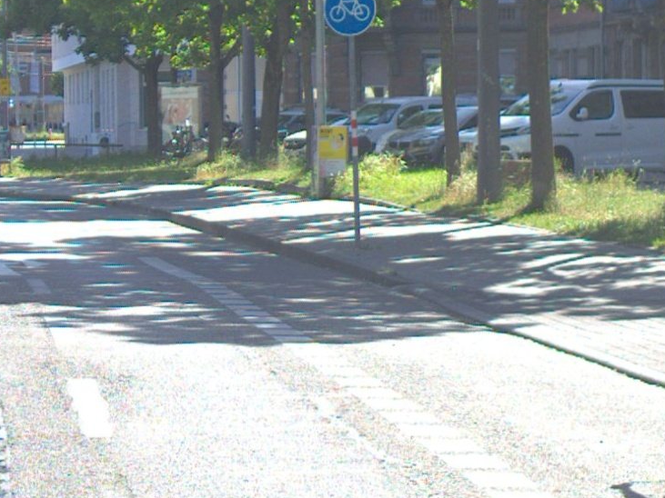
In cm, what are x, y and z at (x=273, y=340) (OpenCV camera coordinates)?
(-40, 61, 2103)

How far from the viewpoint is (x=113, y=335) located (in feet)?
69.9

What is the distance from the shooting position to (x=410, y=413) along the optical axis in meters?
16.3

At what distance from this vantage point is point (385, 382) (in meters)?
18.0

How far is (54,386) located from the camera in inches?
681

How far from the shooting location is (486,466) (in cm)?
1391

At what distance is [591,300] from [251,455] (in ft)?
37.3

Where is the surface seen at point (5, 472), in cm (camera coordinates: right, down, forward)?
(-143, 97, 1357)

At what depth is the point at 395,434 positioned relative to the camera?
601 inches

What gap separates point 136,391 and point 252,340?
3915 mm

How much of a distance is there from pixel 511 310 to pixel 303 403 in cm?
797

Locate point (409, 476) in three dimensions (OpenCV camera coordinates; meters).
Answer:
(0.33, 0.98, 13.55)

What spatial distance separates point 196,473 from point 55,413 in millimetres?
2459

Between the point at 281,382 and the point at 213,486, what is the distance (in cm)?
502

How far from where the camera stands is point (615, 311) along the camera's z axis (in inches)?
955

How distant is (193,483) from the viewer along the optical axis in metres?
13.0

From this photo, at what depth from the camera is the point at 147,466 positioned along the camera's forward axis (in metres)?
13.7

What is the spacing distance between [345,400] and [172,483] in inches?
160
